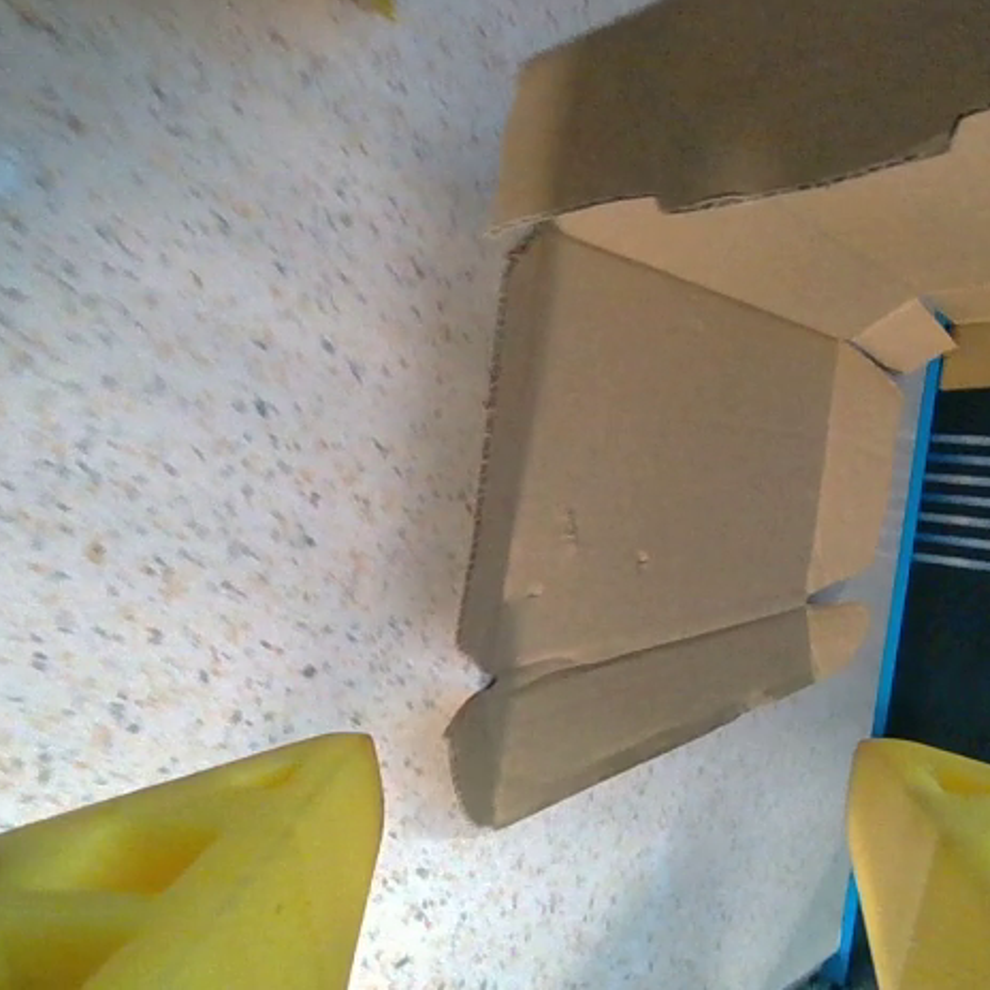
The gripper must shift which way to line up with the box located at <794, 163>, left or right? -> Right.
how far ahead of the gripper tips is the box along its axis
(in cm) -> 13.6 centimeters.
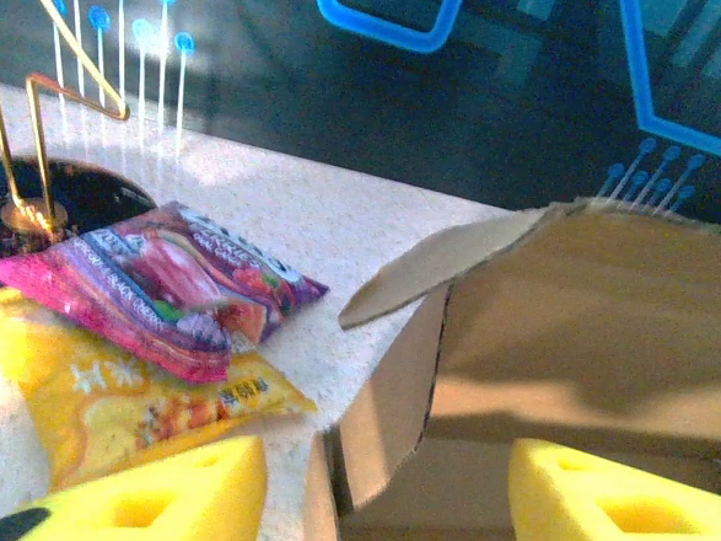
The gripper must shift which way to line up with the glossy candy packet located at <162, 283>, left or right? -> Left.
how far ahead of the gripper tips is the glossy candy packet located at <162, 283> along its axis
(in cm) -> 15.8 centimeters.
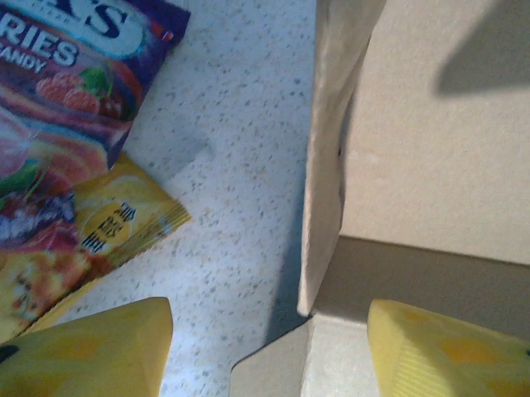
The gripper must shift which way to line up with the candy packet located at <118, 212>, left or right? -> Left.
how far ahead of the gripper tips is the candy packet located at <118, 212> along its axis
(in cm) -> 8.4 centimeters.
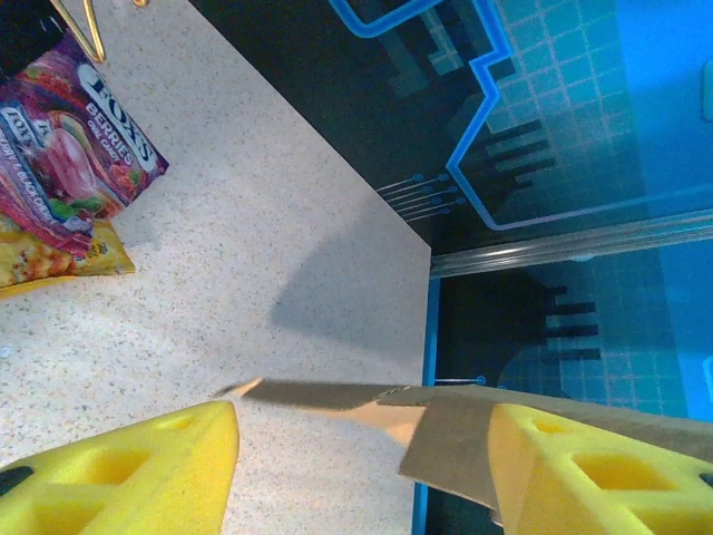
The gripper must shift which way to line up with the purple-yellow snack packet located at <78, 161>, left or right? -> Left.
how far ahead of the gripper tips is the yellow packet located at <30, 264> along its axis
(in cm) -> 20.5 centimeters.
